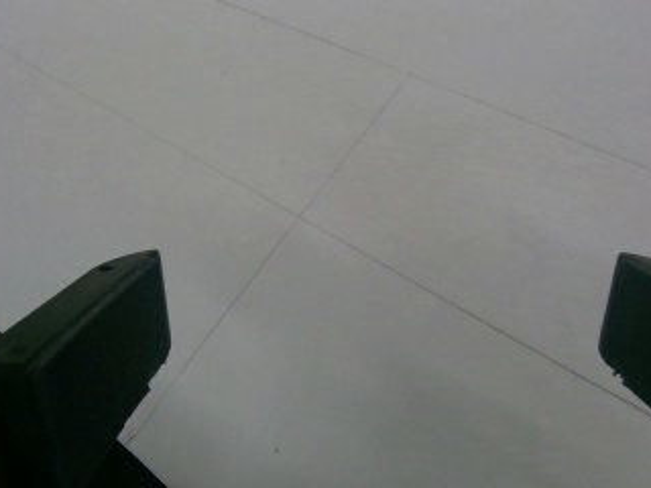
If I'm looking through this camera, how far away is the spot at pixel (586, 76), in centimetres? 20.1 cm
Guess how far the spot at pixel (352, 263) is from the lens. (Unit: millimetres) 180 mm
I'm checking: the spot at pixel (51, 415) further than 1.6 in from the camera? Yes
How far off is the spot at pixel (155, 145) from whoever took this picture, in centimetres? 22.2 cm
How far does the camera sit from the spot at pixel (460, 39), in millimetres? 222 mm
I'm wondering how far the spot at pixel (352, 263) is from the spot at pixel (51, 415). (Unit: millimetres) 129 mm
